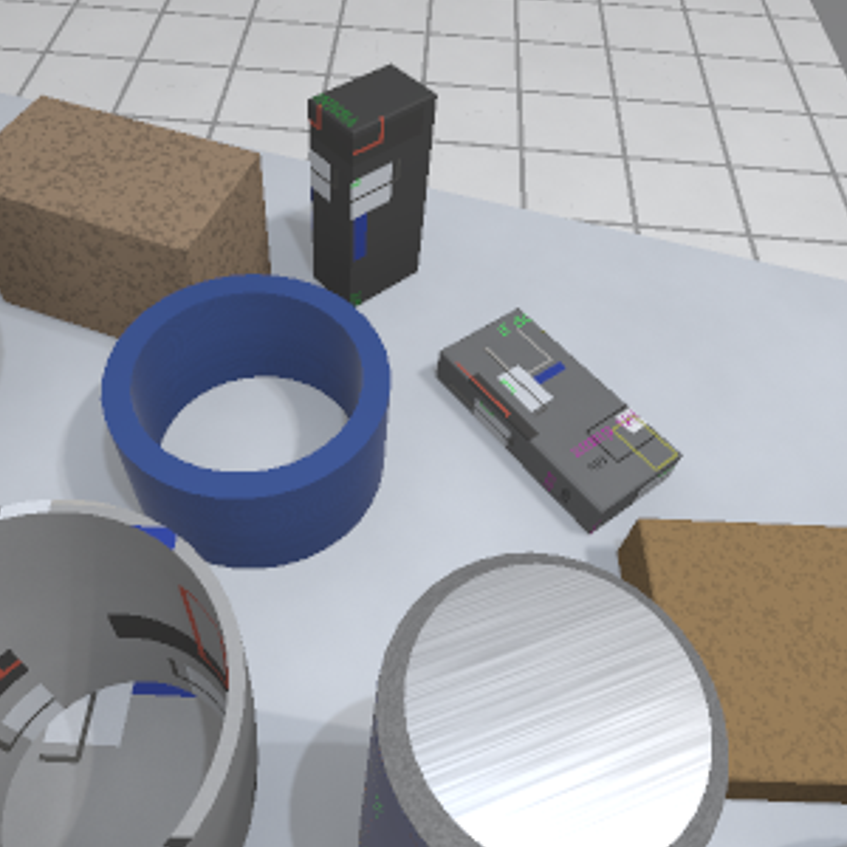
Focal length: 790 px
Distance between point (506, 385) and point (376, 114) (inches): 4.3
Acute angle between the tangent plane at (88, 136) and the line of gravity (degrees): 90
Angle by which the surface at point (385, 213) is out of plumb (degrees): 0
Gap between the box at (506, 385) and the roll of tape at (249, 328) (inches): 1.3
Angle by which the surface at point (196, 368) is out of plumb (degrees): 0
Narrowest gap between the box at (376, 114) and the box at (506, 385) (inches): 2.0
